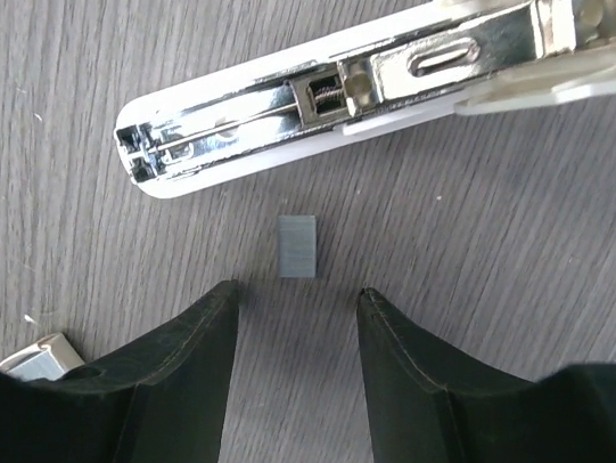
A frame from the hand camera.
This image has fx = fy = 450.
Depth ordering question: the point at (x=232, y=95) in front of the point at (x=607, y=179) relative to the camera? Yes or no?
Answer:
Yes
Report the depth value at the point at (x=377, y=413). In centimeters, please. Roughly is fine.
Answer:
Roughly 11 cm
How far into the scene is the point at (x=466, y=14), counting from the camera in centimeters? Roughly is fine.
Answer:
Roughly 10 cm
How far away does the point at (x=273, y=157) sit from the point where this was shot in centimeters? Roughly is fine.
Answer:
Roughly 14 cm
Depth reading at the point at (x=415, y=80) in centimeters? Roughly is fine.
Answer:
Roughly 10 cm
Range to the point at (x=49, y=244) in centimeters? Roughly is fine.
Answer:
Roughly 15 cm
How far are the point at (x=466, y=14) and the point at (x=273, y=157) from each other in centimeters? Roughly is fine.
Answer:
Roughly 6 cm
